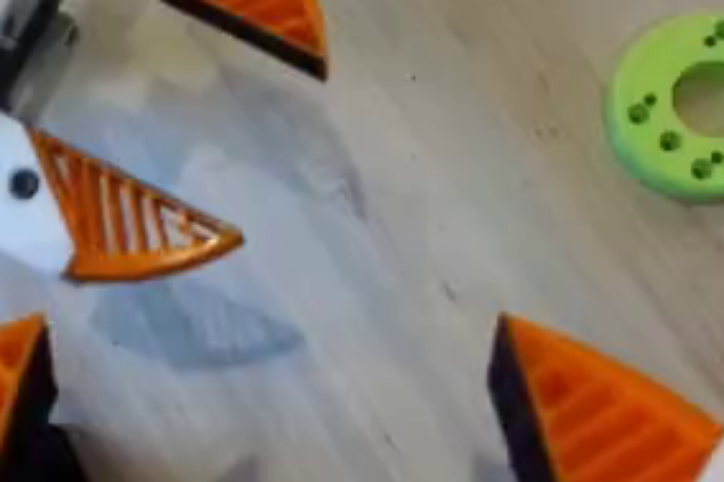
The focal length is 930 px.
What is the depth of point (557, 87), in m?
0.461
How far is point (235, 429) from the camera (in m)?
0.452
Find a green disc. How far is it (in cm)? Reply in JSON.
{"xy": [692, 167], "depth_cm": 42.9}
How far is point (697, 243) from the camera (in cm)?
44.0
